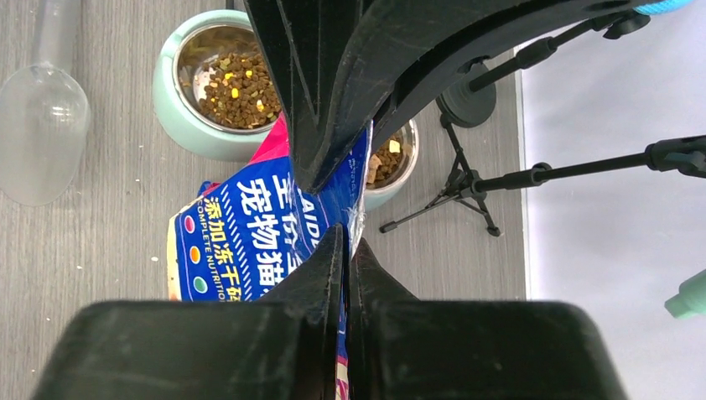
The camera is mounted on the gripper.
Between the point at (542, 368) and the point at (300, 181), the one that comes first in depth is the point at (542, 368).
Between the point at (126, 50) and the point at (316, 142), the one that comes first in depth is the point at (316, 142).
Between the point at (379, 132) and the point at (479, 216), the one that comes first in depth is the point at (379, 132).
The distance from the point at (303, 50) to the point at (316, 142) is 3.1 centimetres.
